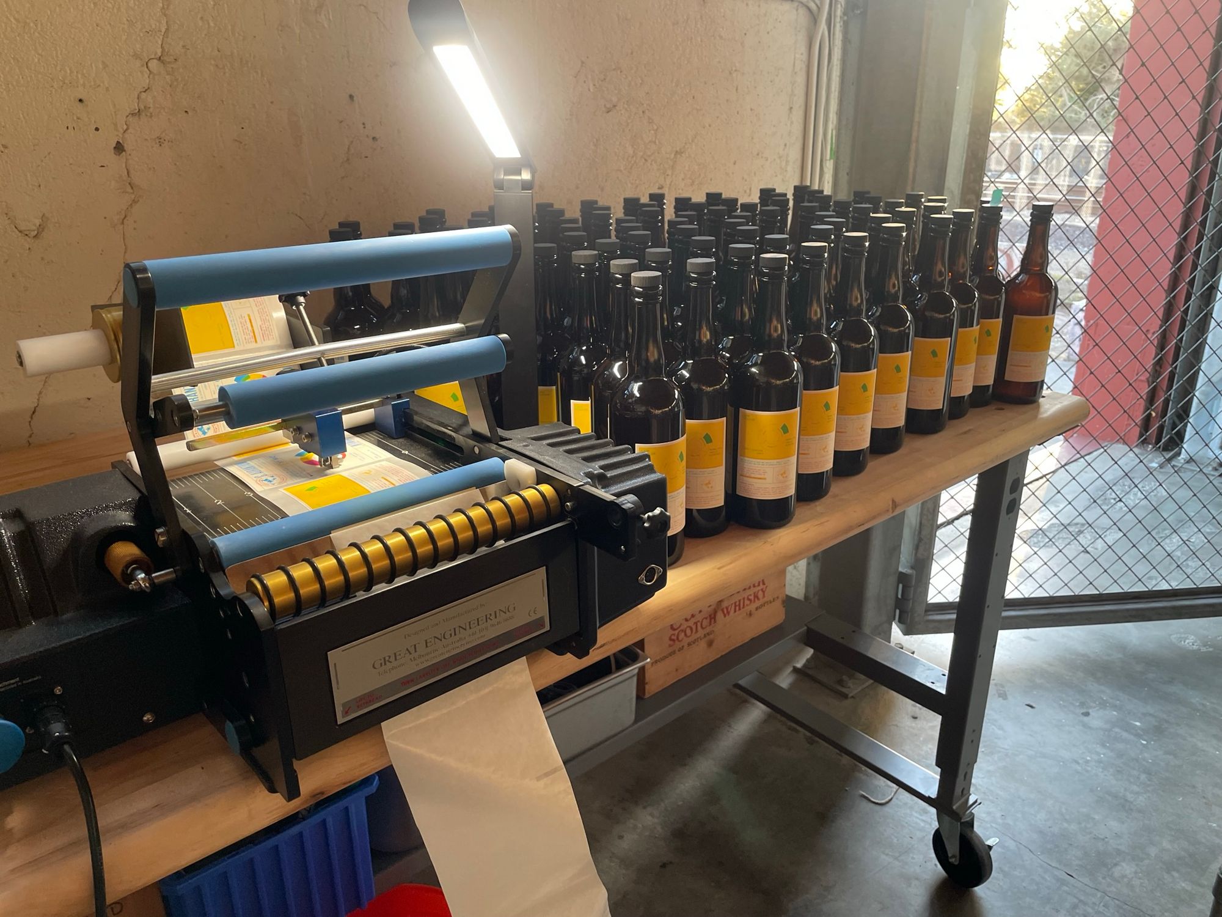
closest to cam between the amber glass bottle at <1028, 319> and the glass bottle at <652, 405>?
the glass bottle

How much is the width of the amber glass bottle at <1028, 319> in centimetres?
6.9 cm

I'd like the real length of the amber glass bottle at <1028, 319>, please. I need it in centimetres.
27.7 cm

How wide does the hand have to open to take the glass bottle at <652, 405> in centimetres?
6.7 cm

Longest visible extent of the blue roller at <321, 266> in centimetres?
26.6 cm

